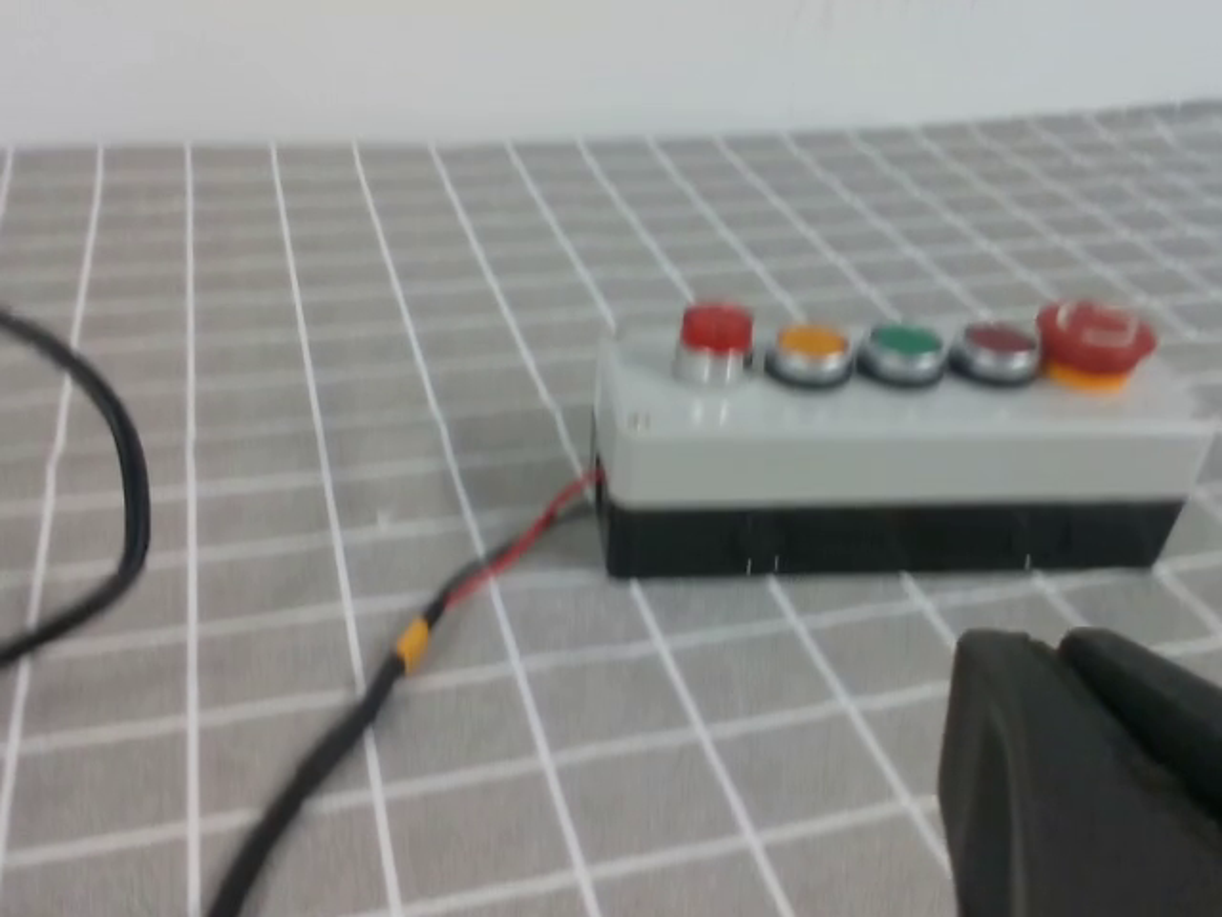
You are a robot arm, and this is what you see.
<question>Can I get the width of the red button at x=1089, y=335, in centimeters? Round it. Tell me briefly.</question>
<answer>Around 4 cm, I'd say.</answer>
<question>So how far away from us is the red button at x=1089, y=335 in this picture, in centimeters? Round it. Tell me briefly.</question>
<answer>Estimated at 40 cm.</answer>
